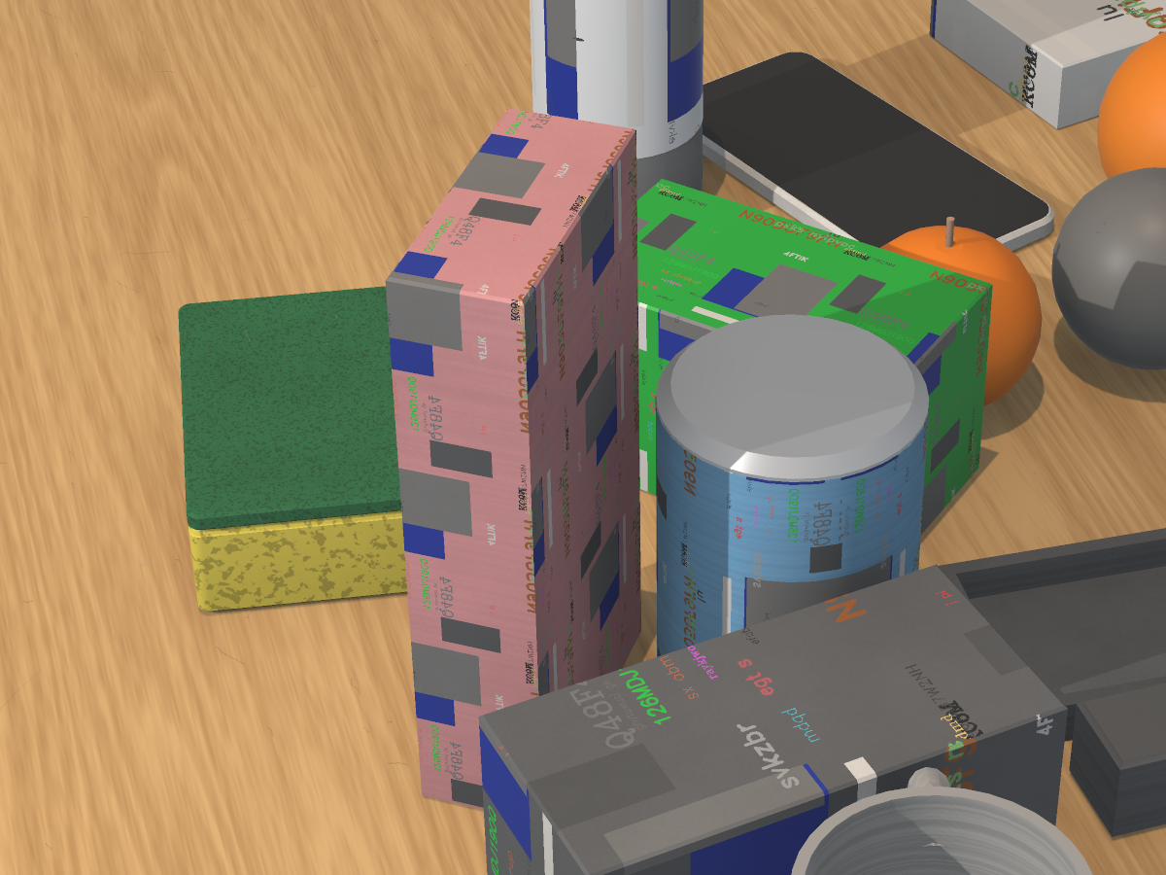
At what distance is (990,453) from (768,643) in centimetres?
20.8

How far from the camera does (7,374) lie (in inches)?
39.67

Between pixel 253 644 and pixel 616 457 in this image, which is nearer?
pixel 616 457

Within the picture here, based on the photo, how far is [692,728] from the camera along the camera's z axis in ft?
2.465

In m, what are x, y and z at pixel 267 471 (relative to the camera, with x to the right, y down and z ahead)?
(-0.095, 0.010, 0.898)

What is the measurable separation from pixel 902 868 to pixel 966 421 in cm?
25.4

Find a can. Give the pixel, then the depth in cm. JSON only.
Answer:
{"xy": [783, 472], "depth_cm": 78.1}

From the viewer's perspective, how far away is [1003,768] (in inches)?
29.82

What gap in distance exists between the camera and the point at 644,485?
37.29 inches

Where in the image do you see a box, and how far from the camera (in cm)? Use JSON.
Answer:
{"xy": [518, 432], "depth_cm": 74.9}

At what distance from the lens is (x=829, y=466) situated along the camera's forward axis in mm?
781

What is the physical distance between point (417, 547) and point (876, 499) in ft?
0.402

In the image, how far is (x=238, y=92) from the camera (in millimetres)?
1155

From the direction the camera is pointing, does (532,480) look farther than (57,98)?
No

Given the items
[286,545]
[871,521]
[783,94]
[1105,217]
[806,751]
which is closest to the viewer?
[806,751]

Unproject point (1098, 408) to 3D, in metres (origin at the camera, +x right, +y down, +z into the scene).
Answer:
(0.169, -0.009, 0.980)

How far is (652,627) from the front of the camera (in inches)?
35.29

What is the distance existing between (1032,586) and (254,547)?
0.235 m

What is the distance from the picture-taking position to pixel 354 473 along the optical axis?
35.29 inches
